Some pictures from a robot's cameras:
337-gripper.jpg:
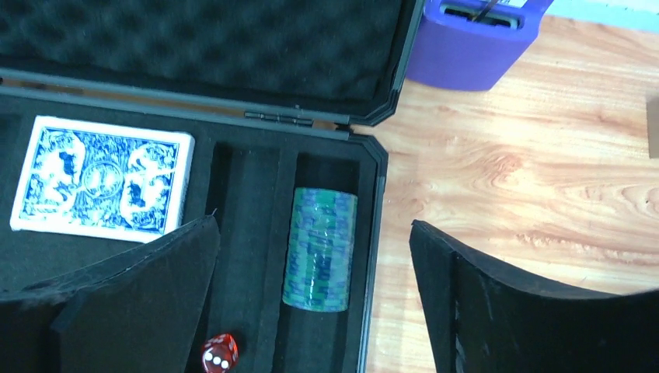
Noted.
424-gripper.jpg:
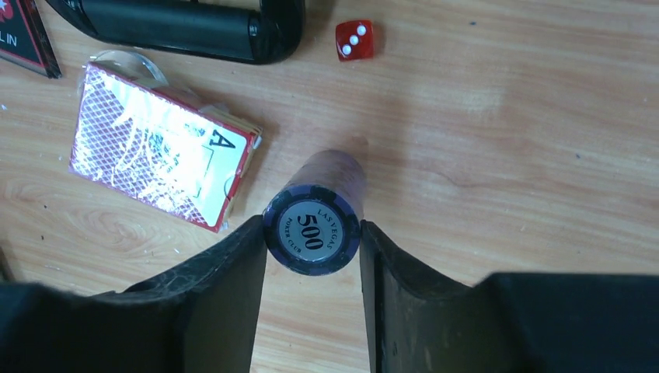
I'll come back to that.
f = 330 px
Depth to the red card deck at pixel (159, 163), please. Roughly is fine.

approx. 18 centimeters

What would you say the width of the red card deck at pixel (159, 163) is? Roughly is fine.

approx. 9 centimeters

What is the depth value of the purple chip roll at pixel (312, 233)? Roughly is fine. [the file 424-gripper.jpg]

approx. 13 centimeters

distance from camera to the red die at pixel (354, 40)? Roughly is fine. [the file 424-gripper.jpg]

approx. 16 centimeters

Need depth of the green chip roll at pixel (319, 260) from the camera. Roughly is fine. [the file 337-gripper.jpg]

approx. 19 centimeters

